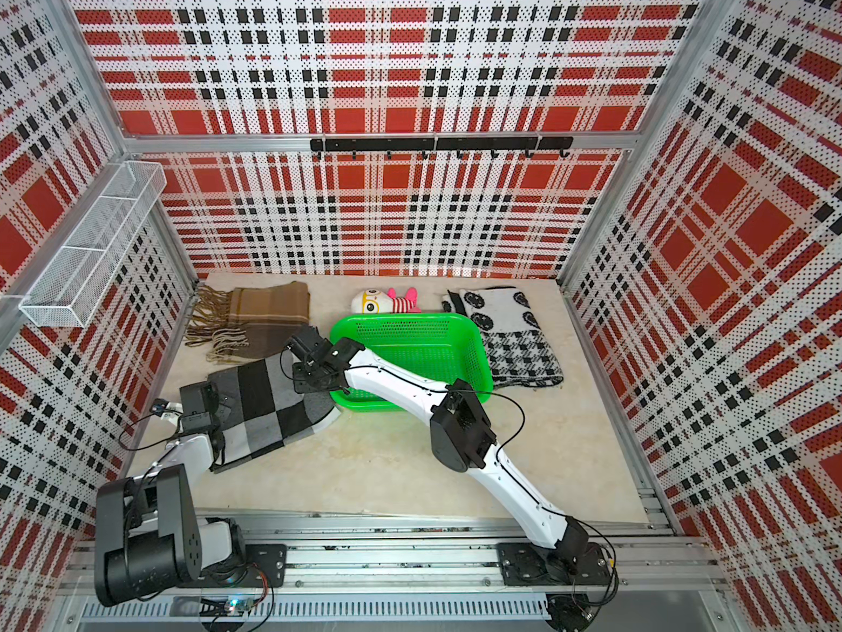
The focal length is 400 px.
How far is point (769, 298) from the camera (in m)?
0.649
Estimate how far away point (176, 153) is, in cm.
95.1
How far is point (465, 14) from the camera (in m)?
0.743
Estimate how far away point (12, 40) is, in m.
0.646
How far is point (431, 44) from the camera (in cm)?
77.6
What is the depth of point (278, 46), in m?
0.776
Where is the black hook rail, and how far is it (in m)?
(421, 145), 0.903 m
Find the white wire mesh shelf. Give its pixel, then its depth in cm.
(58, 296), 68.9 cm
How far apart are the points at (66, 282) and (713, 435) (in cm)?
124.0
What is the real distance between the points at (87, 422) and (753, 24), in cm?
143.1
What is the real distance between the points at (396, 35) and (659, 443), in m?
1.034
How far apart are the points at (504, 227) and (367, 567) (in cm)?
93.0
